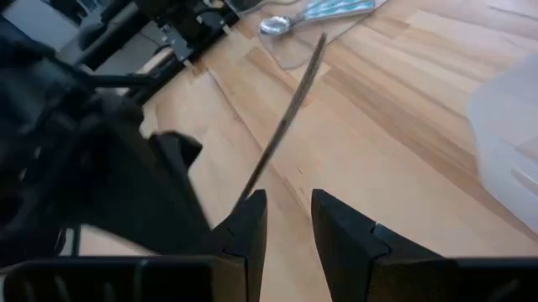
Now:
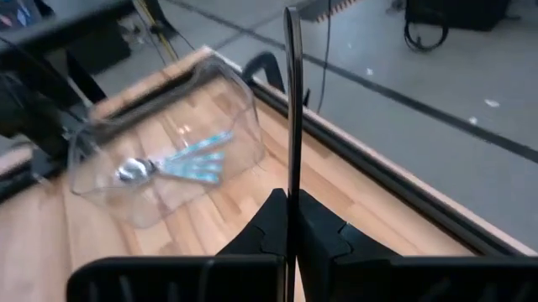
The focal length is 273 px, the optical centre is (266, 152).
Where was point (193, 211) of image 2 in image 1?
[350, 42]
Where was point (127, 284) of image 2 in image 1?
on the gripper
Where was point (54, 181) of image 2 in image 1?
[196, 63]
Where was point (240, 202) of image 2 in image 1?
[406, 18]
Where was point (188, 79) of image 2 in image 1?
out of view
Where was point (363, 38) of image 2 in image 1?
out of view
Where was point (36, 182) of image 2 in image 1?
[182, 66]
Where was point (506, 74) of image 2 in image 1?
out of view
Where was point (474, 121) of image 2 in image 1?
out of view
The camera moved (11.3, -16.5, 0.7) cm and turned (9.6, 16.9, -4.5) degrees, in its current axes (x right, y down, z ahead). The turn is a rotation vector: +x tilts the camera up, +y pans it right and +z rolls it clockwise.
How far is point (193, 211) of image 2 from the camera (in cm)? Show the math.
In image 1: (350, 42)
Lens distortion: small
Corrected for the turn = (350, 42) rotated by (-9.6, -16.9, 4.5) degrees = (271, 99)
Shift in y = 99 - 211 = -112 px
Pixels from centre = 99 - 152 = -53 px
Depth = (focal length · move down - pixels from centre · move ahead) / shift = (273 · (-16.5) - (-53) · 0.7) / (-112) = (-4504.5 - (-37.1)) / (-112) = -4467.4 / (-112) = 39.9 cm
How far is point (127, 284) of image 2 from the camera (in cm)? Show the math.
In image 1: it moves with the camera, so can't triangulate
Estimated depth ≈ 3.4 cm
